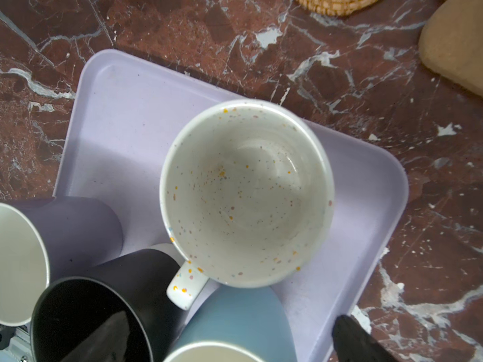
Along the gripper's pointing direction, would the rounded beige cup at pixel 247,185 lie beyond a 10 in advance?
no

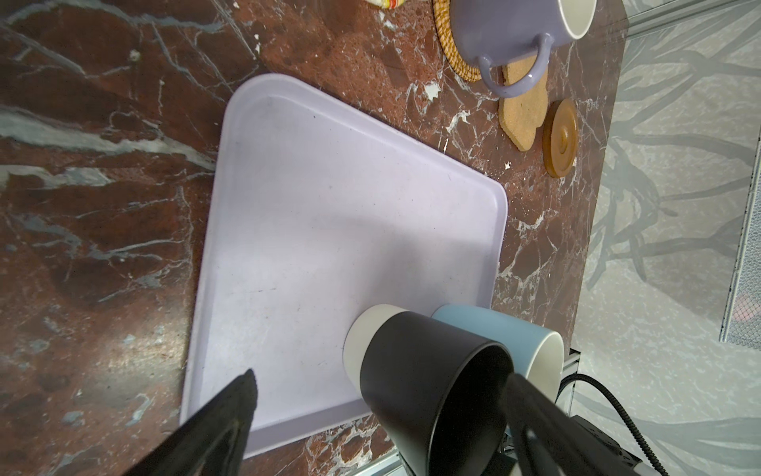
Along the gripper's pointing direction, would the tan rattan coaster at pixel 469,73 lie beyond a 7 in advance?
yes

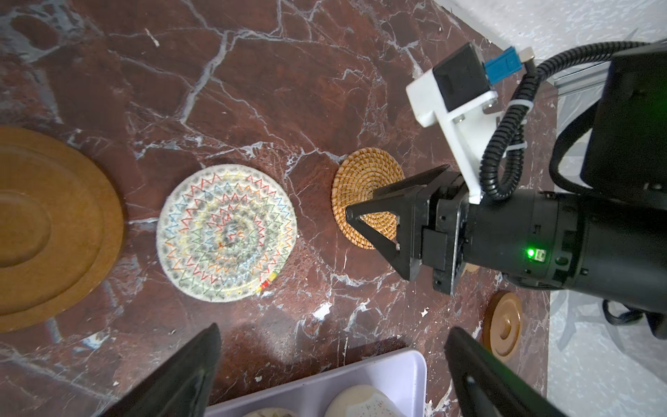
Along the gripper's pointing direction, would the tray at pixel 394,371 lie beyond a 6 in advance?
no

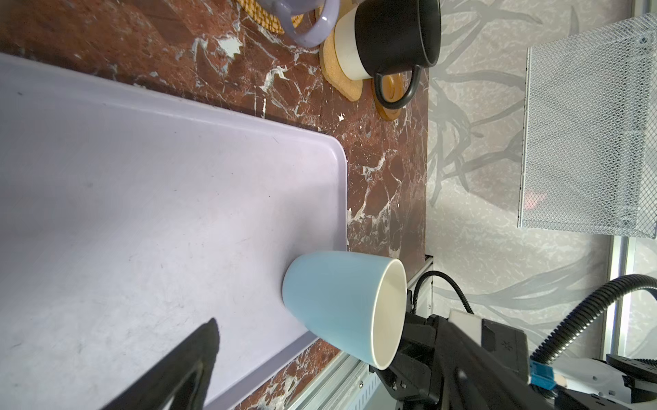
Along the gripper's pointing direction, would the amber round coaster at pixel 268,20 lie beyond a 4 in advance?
yes

